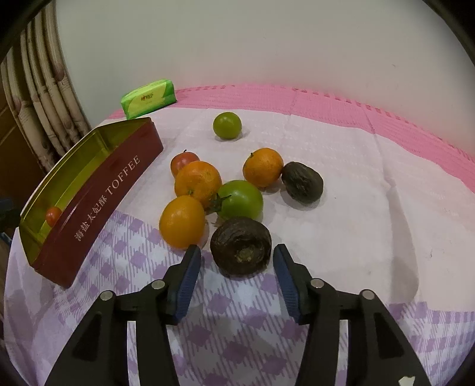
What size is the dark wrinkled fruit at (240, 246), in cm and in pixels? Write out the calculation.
Real size ~ 3.7 cm
Endpoints: (210, 246), (271, 246)
Size in the image = 271 - 210 = 61 px
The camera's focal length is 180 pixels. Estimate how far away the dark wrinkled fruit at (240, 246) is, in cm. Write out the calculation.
Distance from the camera = focal length * real size / size in the image = 180 * 3.7 / 61 = 10.9 cm
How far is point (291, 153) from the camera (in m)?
0.19
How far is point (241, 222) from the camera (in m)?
0.11
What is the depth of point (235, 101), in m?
0.32
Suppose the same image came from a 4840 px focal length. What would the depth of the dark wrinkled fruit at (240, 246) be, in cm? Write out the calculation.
Distance from the camera = focal length * real size / size in the image = 4840 * 3.7 / 61 = 293.6 cm
